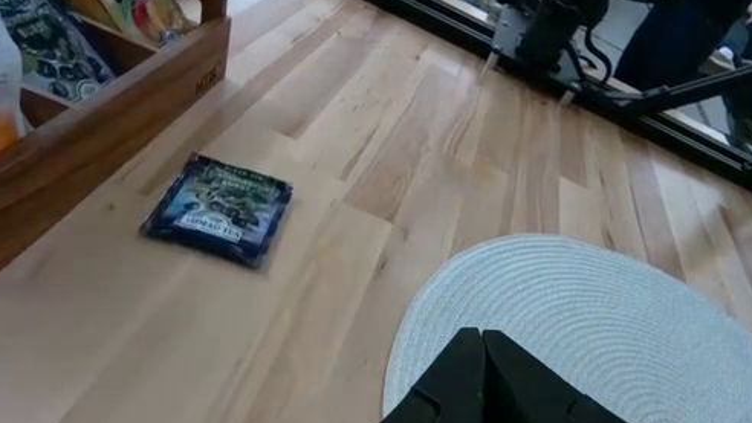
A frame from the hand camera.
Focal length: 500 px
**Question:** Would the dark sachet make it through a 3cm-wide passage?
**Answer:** no

